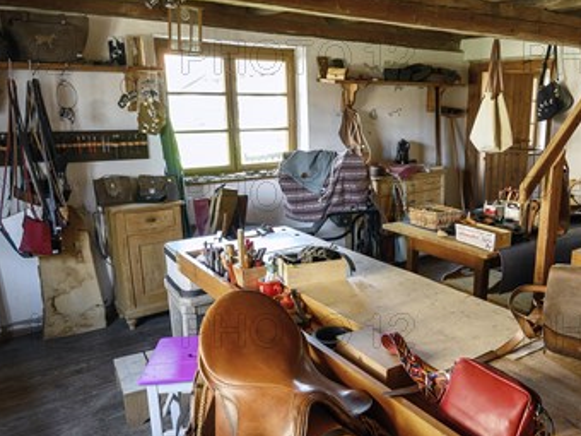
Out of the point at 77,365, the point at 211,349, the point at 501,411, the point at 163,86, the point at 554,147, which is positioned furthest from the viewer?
the point at 163,86

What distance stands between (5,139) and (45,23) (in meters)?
0.83

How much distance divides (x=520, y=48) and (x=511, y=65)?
31 centimetres

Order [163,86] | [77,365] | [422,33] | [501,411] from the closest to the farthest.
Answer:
[501,411] < [77,365] < [163,86] < [422,33]

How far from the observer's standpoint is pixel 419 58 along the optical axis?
6004mm

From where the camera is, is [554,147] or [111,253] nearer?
[554,147]

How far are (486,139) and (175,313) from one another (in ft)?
8.36

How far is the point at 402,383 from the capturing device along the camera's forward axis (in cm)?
127

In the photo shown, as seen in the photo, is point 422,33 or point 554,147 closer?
point 554,147

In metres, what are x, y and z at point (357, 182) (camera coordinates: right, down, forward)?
(0.55, -0.28, 4.20)

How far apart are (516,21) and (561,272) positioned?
3.04m

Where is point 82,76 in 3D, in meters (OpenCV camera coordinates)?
(-1.51, -1.04, 4.15)

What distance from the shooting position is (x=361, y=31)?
5.42m

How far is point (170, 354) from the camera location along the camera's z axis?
2330mm

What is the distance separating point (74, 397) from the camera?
313 cm

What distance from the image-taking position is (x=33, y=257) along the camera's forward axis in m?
4.09

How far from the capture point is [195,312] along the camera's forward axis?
2676mm

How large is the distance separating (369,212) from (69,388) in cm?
253

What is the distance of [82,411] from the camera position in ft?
9.75

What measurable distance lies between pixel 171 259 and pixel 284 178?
166cm

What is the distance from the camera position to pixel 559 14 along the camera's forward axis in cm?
419

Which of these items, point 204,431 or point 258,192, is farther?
point 258,192

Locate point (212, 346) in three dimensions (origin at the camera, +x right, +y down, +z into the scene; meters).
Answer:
(-0.19, 0.33, 1.36)
